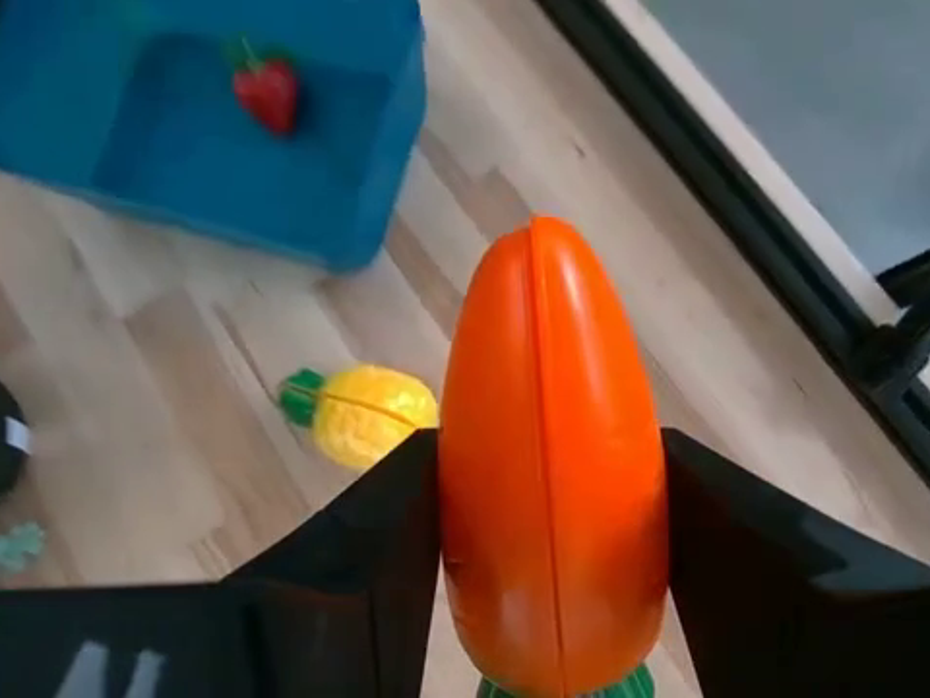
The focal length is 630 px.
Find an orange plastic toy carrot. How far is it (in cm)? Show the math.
Location: (553, 495)
Edge pixels: (441, 460), (662, 453)
Size in the image = sqrt((662 - 441)^2 + (460 - 453)^2) = 221 px
Physical size ≈ 3.2 cm
Distance = focal length * physical size / size in the image = 630 * 3.2 / 221 = 9.1 cm
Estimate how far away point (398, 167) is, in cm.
30.5
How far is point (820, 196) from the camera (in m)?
1.173
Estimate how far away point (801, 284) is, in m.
0.293
